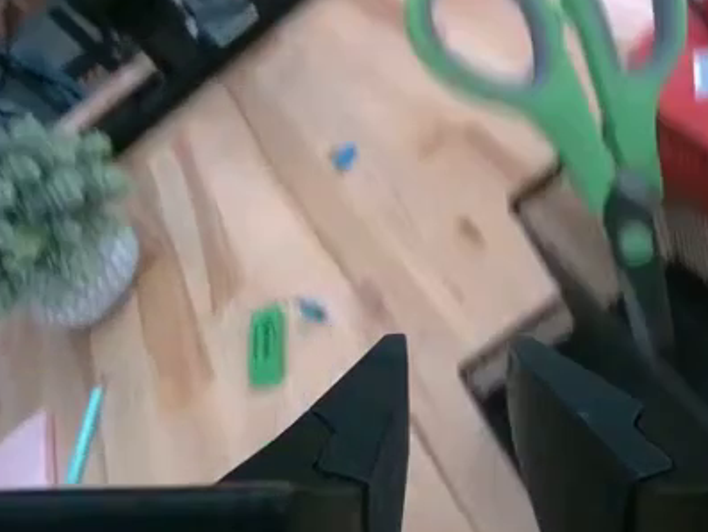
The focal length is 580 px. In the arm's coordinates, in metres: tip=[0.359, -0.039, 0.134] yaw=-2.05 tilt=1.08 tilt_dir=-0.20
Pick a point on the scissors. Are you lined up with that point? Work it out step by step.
Scissors: at (607, 102)
Spot straight below the gripper: (628, 522)
Offset right in the image ≈ 0.037 m (as if seen from straight overhead; perspective puts the point's pixel left of the landing spot)
Offset up in the image ≈ 0.088 m
Image right, in the arm's axes = (cos(yaw), sin(yaw)) = (cos(-2.05), sin(-2.05)) = (-0.461, -0.887)
Image up, in the arm's axes = (-sin(yaw), cos(yaw)) = (0.887, -0.461)
Move = offset right × image right + offset up × image up = 0.037 × (-0.461, -0.887) + 0.088 × (0.887, -0.461) = (0.061, -0.073) m
New position = tip + move = (0.359, -0.039) + (0.061, -0.073) = (0.420, -0.112) m
Distance to move = √(0.061² + (-0.073)²) = 0.095 m
Lined up (within 0.02 m)? 0.095 ≥ 0.02, so no
